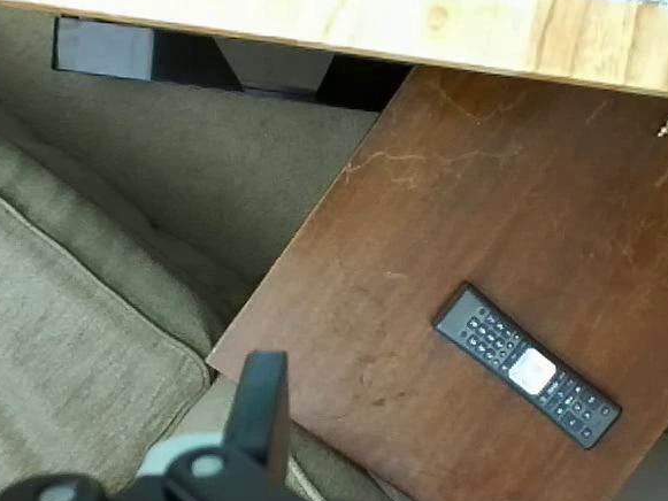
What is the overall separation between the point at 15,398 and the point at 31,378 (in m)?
0.03

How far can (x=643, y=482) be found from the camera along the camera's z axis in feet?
3.65

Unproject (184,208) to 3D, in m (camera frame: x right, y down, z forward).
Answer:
(-0.216, -0.060, 1.231)

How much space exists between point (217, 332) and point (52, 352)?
0.17 m

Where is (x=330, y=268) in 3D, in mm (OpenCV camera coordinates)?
(-3, 16, 743)

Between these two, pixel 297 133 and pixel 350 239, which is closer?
pixel 350 239

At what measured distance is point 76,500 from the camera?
105 millimetres

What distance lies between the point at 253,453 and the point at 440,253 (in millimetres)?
632

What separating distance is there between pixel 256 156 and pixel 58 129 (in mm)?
282

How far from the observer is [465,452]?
2.542 feet

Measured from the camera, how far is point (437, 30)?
0.50 m

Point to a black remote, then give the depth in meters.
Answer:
(526, 364), 0.742 meters

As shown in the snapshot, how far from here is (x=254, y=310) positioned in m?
0.75

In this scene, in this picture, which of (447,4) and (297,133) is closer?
(447,4)

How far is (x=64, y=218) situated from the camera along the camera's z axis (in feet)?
2.87

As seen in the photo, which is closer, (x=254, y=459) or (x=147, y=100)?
(x=254, y=459)

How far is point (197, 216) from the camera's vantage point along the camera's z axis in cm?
123.3

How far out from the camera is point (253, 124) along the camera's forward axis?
1223mm
